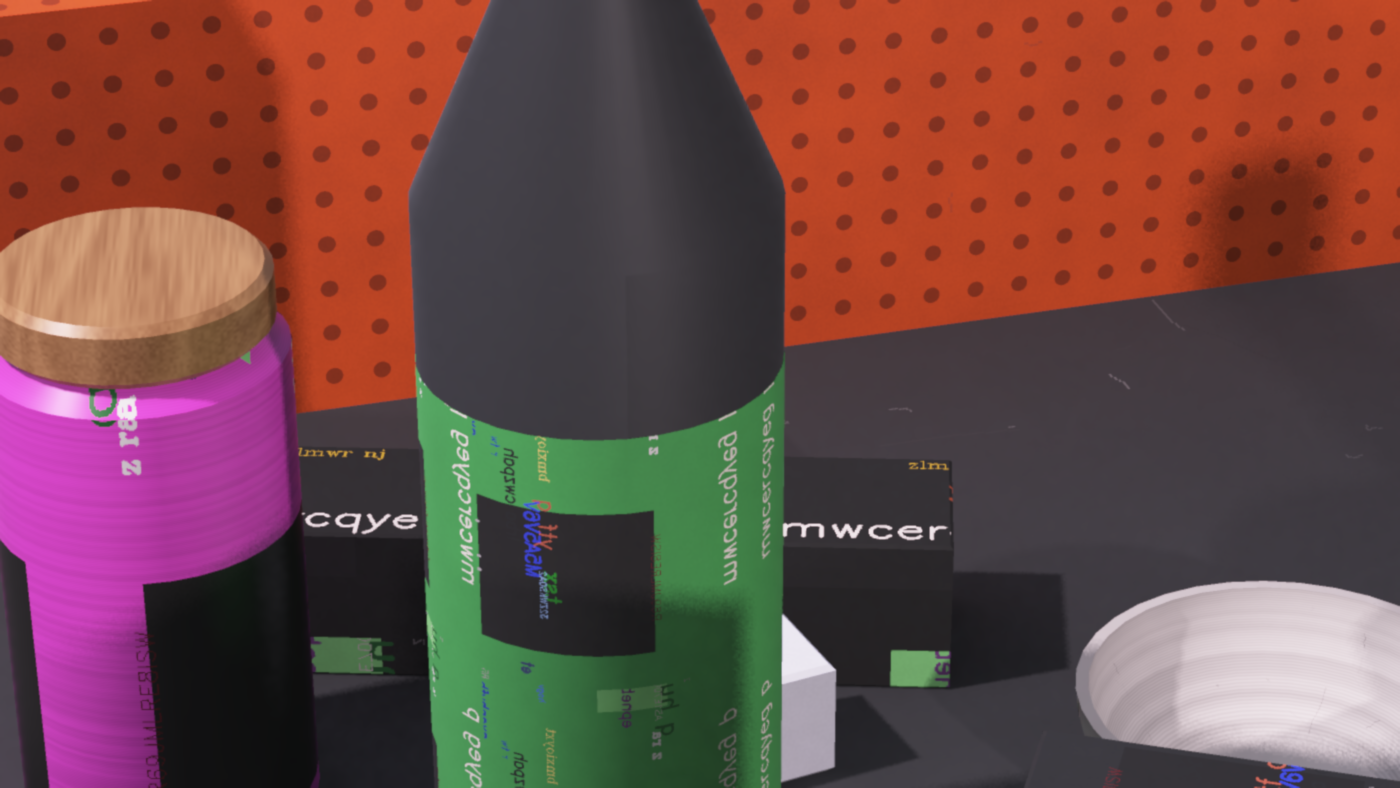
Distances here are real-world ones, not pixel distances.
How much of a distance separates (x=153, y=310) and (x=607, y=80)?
13.7cm

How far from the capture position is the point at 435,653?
2.498 feet

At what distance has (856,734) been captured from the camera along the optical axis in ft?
2.91

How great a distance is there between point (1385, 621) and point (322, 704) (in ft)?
0.86

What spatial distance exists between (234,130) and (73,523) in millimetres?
227

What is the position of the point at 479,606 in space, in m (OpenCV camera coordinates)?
(-0.045, 0.043, 0.738)

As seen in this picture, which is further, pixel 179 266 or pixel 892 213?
pixel 892 213

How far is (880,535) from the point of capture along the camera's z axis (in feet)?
2.92

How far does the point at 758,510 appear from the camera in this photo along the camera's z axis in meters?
0.74

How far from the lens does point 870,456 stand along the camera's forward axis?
39.82 inches

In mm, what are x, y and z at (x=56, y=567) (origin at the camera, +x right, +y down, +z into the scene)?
(-142, 38, 794)

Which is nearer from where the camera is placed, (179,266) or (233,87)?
(179,266)

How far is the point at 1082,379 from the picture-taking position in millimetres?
1051

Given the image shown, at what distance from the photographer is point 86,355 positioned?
76.8 cm

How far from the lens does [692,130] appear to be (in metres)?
0.70

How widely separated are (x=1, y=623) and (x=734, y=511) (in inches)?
11.01

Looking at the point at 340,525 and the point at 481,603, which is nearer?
the point at 481,603
